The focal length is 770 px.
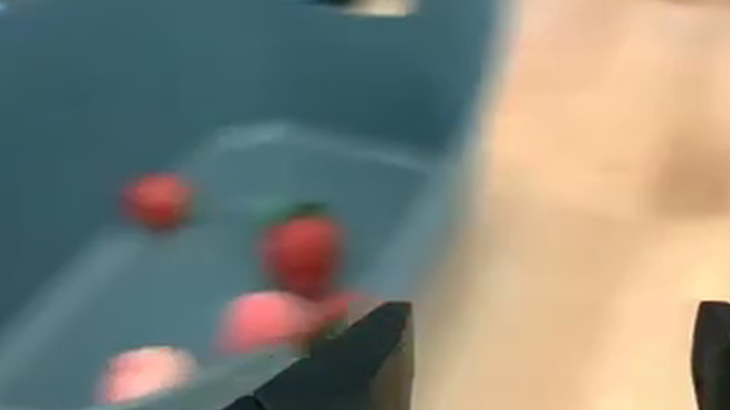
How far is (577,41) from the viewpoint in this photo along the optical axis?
0.52 meters

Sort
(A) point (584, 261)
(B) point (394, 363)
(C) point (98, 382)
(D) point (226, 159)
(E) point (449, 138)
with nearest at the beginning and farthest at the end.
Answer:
(B) point (394, 363), (C) point (98, 382), (A) point (584, 261), (E) point (449, 138), (D) point (226, 159)

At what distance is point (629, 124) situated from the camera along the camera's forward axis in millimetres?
437

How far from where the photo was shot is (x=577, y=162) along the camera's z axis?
1.355 feet

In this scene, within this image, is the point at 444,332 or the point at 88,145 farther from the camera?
the point at 88,145

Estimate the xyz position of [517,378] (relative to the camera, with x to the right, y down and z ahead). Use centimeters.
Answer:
(6.3, 7.0, 30.7)

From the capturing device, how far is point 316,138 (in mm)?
439

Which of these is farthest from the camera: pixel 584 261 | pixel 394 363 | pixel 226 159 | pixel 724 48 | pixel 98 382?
pixel 724 48

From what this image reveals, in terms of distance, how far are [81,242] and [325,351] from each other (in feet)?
1.01

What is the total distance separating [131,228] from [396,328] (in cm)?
31.7

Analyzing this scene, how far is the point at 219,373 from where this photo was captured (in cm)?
17.8

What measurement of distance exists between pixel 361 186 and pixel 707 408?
1.052 ft

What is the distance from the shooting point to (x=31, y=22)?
339 mm

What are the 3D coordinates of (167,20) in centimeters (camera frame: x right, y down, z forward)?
(-9.6, -9.2, 40.0)

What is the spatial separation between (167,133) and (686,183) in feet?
0.90

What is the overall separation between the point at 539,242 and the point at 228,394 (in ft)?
0.72

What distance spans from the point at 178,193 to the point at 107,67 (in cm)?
6.6

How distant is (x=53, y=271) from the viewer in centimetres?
36.0

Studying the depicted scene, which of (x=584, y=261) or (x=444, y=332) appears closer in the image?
(x=444, y=332)

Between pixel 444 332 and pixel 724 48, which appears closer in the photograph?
pixel 444 332

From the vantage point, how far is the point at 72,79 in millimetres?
360

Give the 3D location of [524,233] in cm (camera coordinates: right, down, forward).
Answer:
(8.0, 1.4, 37.2)

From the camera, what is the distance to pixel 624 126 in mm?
436
